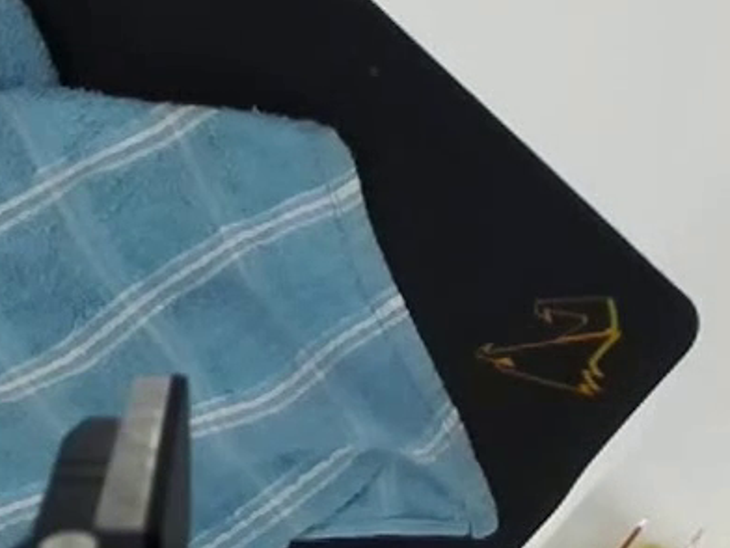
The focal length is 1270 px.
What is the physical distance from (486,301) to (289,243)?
95mm

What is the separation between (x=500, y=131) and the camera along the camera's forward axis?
0.52 m

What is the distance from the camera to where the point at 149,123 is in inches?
18.52

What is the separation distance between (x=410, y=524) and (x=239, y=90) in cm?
19.6

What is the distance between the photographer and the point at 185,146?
477mm

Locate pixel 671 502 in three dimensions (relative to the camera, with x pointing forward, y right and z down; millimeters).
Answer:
(608, 142, 107)

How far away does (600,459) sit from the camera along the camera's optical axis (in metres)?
0.59

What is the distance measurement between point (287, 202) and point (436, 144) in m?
0.07

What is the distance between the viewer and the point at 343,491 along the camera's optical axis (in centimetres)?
51.5

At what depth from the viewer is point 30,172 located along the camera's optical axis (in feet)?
1.52

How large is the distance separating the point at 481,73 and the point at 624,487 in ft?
0.69

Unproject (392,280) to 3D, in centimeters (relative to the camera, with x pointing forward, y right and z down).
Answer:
(52.1, 1.0, 0.3)

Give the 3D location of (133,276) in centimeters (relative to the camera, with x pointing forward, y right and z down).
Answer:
(47.6, -8.8, 0.1)

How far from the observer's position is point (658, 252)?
0.56m

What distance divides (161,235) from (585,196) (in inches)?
7.21

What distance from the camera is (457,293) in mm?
540

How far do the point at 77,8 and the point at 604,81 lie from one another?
216 millimetres

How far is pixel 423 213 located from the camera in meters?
0.53
